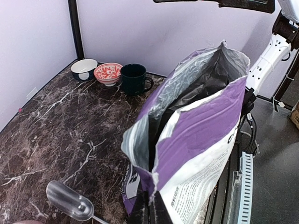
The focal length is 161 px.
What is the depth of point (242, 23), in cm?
45.0
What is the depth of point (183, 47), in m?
0.608
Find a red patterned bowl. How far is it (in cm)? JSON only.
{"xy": [108, 72], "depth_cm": 62.1}
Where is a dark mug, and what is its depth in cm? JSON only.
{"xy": [134, 78], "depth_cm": 51.0}
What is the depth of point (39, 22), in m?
0.481
